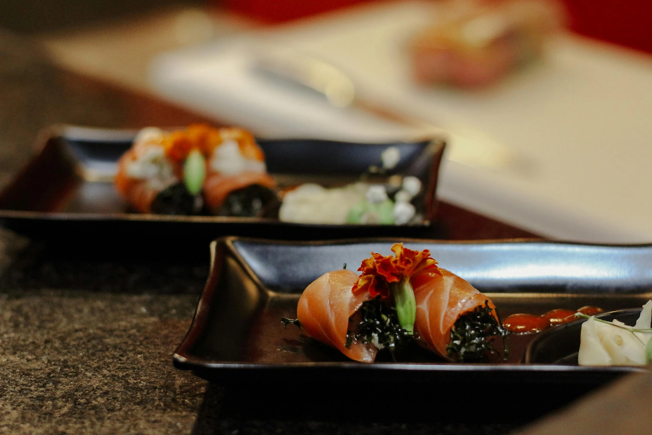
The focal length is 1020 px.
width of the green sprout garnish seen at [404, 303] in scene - 1.0 centimetres
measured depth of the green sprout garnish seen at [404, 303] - 44.9 centimetres
